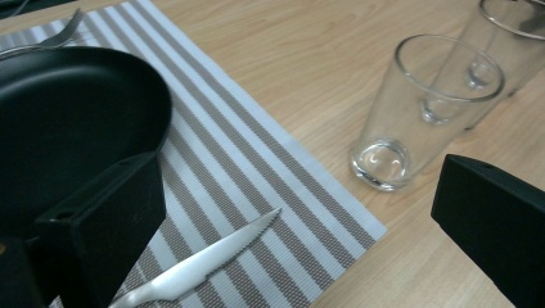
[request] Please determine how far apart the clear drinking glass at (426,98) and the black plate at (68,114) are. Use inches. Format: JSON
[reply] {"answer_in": 11.8}
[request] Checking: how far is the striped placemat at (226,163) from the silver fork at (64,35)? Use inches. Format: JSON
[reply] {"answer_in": 10.8}
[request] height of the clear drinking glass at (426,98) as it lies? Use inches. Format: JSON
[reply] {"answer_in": 4.4}
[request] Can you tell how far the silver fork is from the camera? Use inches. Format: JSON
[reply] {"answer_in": 13.2}
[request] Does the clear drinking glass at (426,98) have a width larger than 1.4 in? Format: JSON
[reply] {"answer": true}
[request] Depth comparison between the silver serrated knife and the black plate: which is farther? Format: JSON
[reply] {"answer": "black plate"}
